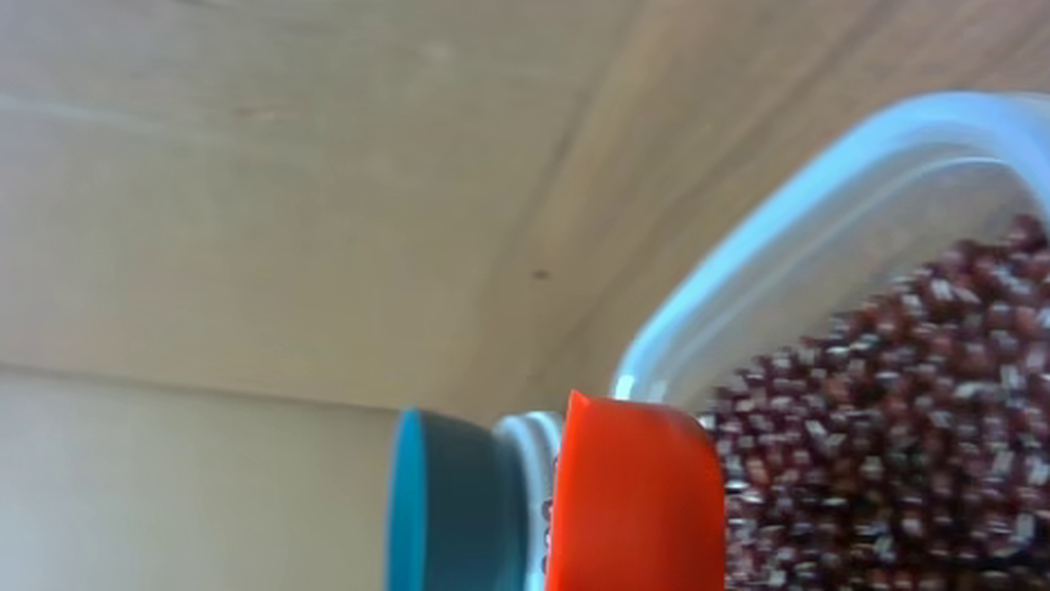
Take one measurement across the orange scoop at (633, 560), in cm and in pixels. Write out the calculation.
Physical size ~ 2.9 cm
Edge pixels: (549, 550), (723, 572)
Size in the image = sqrt((723 - 549)**2 + (572 - 550)**2) = 175 px
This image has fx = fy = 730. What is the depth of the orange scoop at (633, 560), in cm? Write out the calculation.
Depth = focal length * physical size / size in the image = 730 * 2.9 / 175 = 12.1 cm
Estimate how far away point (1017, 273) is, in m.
0.138
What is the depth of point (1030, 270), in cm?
13.5
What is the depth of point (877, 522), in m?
0.175
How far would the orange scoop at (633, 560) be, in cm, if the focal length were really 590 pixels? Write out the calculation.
Depth = focal length * physical size / size in the image = 590 * 2.9 / 175 = 9.8 cm
